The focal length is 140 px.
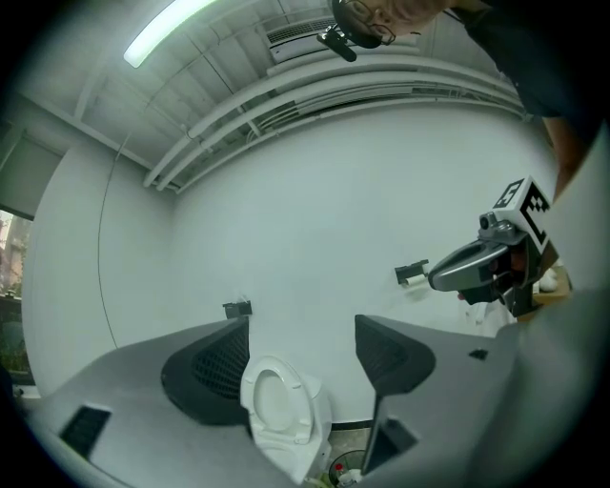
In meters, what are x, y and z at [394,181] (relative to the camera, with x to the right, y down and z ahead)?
(0.621, -0.460, 0.874)

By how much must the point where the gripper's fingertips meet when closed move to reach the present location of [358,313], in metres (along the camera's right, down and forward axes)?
(0.302, 0.338, 0.665)

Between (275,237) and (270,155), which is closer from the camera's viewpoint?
(275,237)

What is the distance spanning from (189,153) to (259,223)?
1171 mm

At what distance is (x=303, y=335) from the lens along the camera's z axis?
82.9cm

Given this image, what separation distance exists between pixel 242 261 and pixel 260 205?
47.2 cm

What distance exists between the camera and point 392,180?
34.65 inches

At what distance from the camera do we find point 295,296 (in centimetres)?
89.2

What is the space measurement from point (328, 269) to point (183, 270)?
148.3 centimetres

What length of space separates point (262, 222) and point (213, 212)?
0.642 metres

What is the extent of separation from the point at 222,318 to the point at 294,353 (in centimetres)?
64.4

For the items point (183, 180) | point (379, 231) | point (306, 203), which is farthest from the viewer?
point (183, 180)

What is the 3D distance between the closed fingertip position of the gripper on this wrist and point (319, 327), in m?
0.836

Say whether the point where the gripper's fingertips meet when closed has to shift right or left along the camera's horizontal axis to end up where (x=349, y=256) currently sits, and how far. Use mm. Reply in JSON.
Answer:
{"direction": "right", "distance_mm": 257}

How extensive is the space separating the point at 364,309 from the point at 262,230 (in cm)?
88.1

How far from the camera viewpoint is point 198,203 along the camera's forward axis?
138.5 centimetres

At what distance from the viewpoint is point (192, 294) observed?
1.148 metres

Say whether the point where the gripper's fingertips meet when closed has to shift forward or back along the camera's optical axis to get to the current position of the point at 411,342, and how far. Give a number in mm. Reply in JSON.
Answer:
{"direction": "back", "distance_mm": 67}

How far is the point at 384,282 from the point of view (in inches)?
30.42

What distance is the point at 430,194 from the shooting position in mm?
787

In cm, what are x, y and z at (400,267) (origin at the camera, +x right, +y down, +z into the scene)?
(55.5, 12.2, 75.2)

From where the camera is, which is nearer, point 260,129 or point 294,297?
point 294,297

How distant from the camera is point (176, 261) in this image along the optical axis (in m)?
1.307

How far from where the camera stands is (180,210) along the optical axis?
1487 mm

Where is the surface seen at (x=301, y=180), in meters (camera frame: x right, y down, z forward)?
(-0.034, -0.516, 1.064)

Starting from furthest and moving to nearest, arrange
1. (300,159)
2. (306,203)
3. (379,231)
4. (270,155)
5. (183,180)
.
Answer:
(183,180), (270,155), (300,159), (306,203), (379,231)

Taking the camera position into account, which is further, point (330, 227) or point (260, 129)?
point (260, 129)
